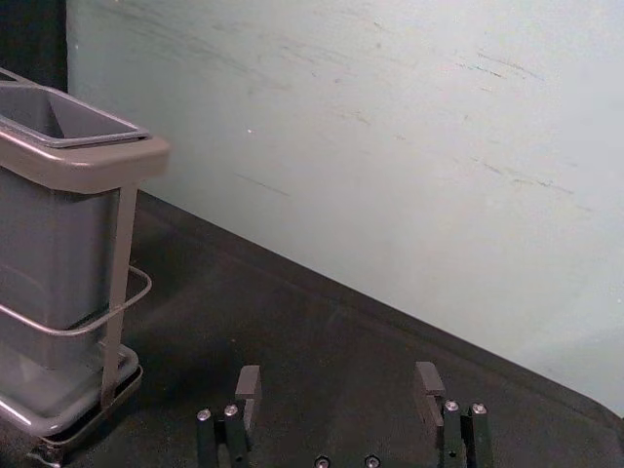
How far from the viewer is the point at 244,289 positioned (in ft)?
1.207

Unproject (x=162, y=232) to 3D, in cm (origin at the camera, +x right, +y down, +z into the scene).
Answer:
(-15.8, -0.3, 40.5)

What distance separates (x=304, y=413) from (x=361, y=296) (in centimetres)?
16.8

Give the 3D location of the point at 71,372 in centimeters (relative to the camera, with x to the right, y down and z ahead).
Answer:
(-13.8, 7.9, 21.9)

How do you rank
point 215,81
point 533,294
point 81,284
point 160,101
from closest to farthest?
point 81,284 → point 533,294 → point 215,81 → point 160,101

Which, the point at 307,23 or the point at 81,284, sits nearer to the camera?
the point at 81,284

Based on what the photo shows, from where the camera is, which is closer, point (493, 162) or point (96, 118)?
point (96, 118)

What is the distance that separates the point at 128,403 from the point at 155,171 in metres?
0.156

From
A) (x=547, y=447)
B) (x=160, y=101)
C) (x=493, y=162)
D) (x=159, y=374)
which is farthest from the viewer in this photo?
(x=160, y=101)

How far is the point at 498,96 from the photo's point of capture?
1.874 feet

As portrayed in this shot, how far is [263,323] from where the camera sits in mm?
335

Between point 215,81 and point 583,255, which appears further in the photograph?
point 215,81

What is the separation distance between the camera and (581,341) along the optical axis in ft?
2.143

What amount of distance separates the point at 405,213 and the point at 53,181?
606mm

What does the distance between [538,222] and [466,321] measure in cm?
21.9

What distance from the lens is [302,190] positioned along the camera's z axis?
28.62 inches

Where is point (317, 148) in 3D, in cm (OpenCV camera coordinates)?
(1.1, -15.5, 69.0)

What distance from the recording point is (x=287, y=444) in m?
0.248

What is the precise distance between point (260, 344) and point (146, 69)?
65.7 centimetres

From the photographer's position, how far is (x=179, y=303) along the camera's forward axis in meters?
0.324

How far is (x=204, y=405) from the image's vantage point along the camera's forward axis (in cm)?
25.2

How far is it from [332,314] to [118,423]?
20.5 cm

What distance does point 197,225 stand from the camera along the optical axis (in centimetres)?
43.9
